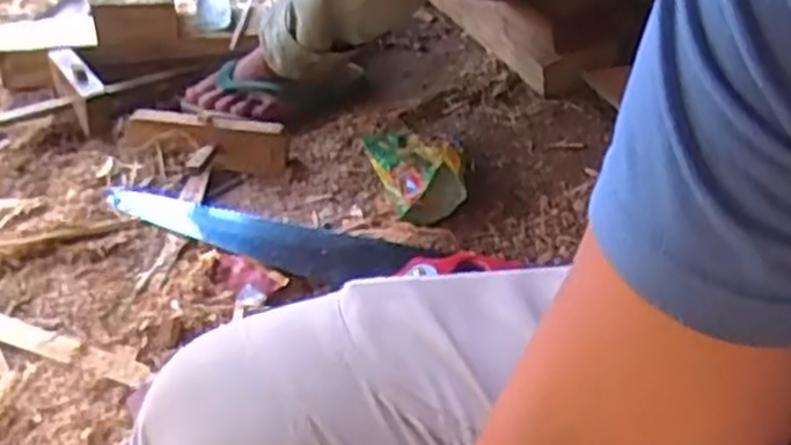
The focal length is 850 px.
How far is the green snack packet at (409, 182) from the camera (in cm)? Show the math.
Edges: (366, 155), (463, 155)
True span ≈ 11.6 cm
Span in the image = 463 - 366 = 97 px
Distance from the camera = focal length · true span / span in the image = 850 · 11.6 / 97 = 101.6 cm
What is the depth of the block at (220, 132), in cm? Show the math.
Edges: (123, 130), (288, 151)
True span ≈ 19.9 cm
Span in the image = √((288 - 123)² + (151 - 130)²) = 166 px
Distance from the camera = focal length · true span / span in the image = 850 · 19.9 / 166 = 101.9 cm
